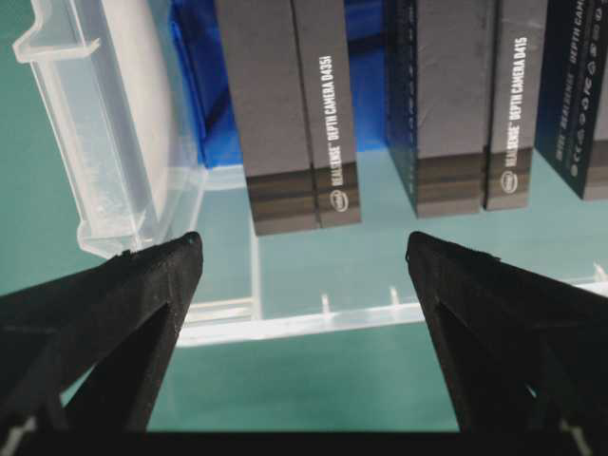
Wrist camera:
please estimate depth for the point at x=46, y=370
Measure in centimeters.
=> Approx. 9.1 cm.
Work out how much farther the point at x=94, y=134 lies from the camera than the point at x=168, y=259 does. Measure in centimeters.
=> Approx. 7.6 cm.
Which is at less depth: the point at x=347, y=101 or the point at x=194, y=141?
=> The point at x=347, y=101.
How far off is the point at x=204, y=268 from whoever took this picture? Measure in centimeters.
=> Approx. 29.3 cm.
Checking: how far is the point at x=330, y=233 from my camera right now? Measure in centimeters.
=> Approx. 30.9 cm.
